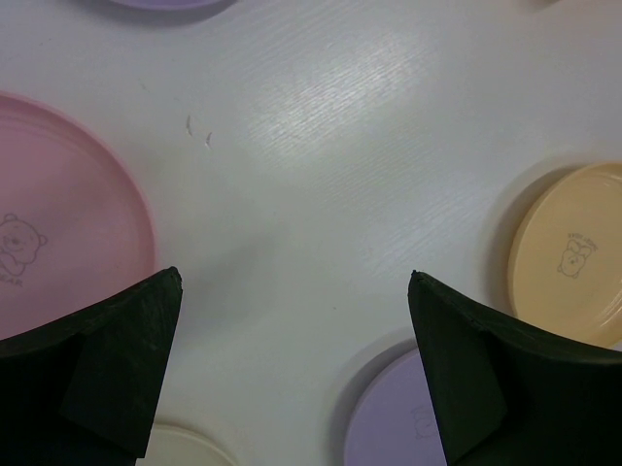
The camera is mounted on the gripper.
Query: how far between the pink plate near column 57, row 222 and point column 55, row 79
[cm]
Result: ~9.6cm
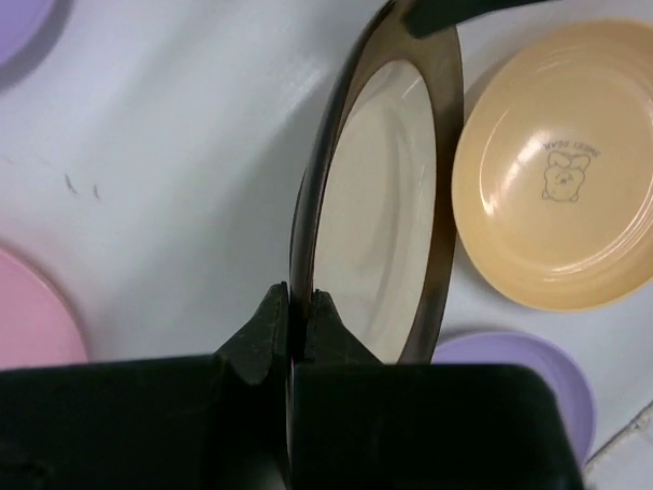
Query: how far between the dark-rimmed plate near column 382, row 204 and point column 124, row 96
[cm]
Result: ~17.9cm
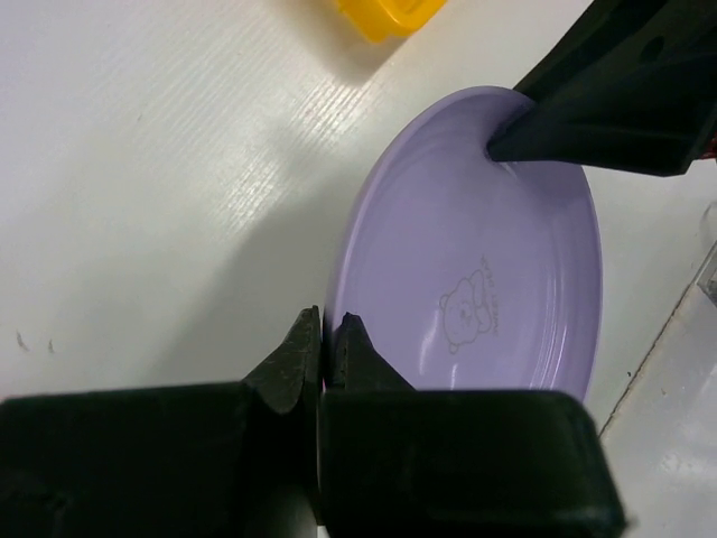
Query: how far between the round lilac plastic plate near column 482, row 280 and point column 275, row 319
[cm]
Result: ~17.7cm
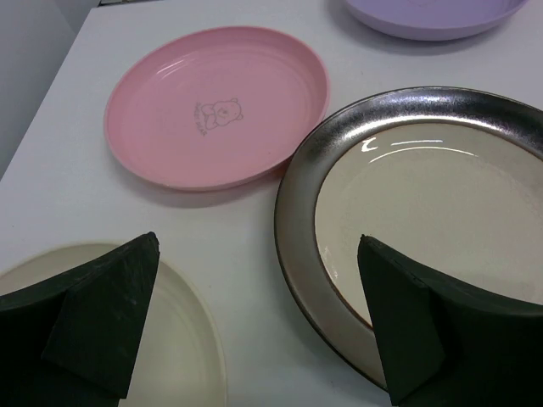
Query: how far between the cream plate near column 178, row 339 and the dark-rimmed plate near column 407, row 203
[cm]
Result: ~17.9cm
